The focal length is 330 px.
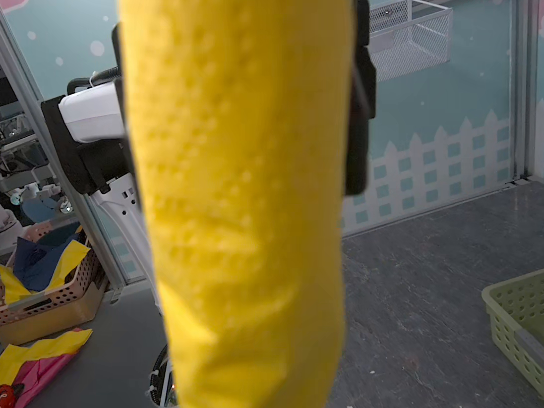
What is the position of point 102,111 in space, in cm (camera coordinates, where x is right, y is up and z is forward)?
(-17.9, 9.2, 33.0)

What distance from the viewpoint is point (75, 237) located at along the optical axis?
32.87 inches

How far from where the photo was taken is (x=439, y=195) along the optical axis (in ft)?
2.848

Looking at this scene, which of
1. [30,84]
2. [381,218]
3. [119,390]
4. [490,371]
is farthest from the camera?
[381,218]

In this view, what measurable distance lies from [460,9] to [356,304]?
23.60 inches

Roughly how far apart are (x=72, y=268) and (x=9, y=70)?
0.410m

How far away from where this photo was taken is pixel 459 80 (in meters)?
0.753

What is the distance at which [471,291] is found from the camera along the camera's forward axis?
584 mm

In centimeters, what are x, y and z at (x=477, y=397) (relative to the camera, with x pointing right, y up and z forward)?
(25.0, -22.0, 45.4)

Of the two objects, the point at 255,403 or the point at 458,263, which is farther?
the point at 458,263

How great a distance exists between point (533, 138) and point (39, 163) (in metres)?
1.194

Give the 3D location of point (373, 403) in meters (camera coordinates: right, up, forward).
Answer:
(0.131, -0.244, 0.476)

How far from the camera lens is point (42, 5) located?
0.580m

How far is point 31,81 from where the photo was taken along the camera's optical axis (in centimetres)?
62.7

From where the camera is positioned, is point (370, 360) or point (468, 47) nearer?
point (370, 360)

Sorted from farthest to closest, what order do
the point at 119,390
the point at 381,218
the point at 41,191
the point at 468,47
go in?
the point at 41,191
the point at 381,218
the point at 468,47
the point at 119,390

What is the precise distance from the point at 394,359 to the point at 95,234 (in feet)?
2.163

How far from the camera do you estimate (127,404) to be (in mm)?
551

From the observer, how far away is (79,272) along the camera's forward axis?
0.734 metres

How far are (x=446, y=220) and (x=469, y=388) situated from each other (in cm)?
35.9

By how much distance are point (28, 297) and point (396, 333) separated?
28.55 inches

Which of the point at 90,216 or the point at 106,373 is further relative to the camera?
the point at 90,216

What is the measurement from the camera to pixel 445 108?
77.5cm
